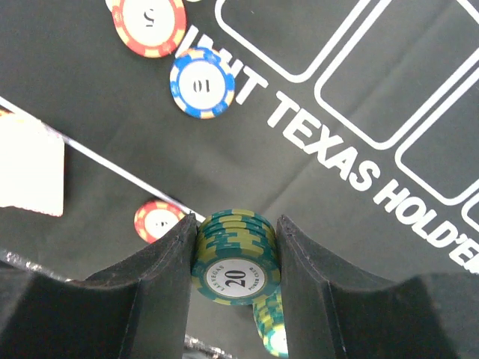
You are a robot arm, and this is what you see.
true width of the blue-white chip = 1.6 inches
